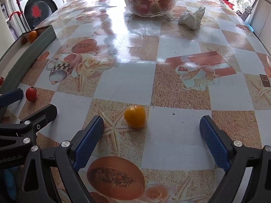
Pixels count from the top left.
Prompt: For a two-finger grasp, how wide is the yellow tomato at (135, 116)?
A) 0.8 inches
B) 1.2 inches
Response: A

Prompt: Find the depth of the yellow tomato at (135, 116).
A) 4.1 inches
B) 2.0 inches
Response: A

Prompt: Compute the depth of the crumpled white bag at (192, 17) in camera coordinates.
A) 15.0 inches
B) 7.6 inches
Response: B

